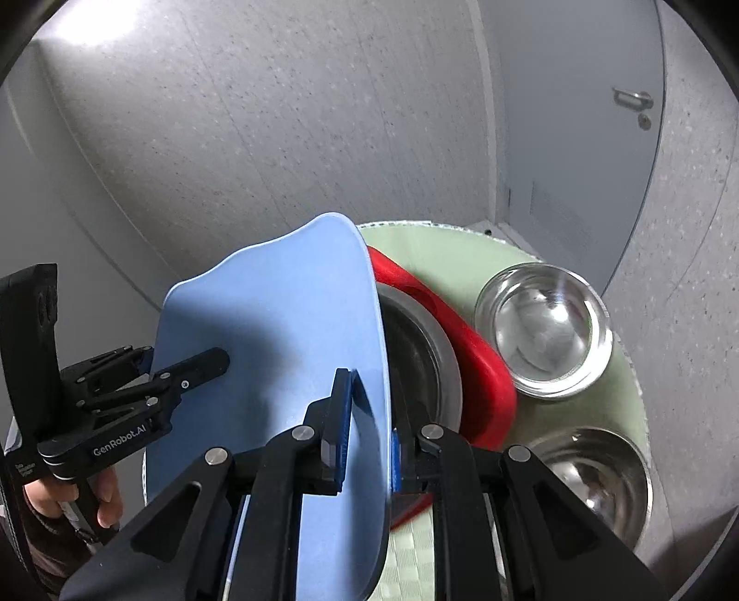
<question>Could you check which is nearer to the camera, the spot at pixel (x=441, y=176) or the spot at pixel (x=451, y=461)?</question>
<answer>The spot at pixel (x=451, y=461)</answer>
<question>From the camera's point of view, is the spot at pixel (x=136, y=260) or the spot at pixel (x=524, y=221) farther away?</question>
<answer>The spot at pixel (x=524, y=221)</answer>
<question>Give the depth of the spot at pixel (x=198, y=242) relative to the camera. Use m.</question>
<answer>About 1.291 m</answer>
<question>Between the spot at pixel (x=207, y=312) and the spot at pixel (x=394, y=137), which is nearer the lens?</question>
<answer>The spot at pixel (x=207, y=312)</answer>
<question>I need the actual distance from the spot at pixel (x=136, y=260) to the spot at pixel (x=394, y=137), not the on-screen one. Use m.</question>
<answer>About 1.351 m</answer>
